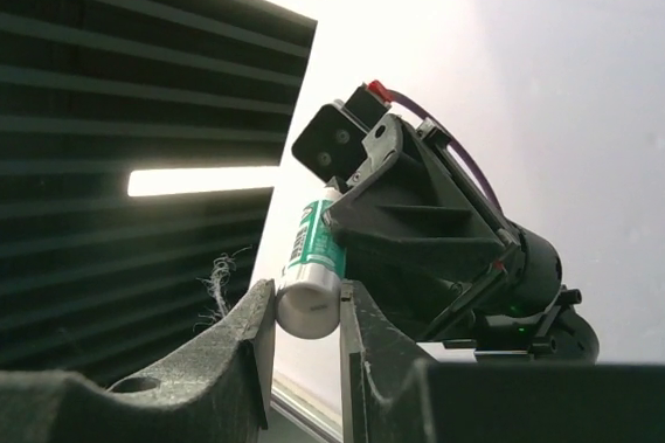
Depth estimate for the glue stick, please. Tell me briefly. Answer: Approximately 14 centimetres.
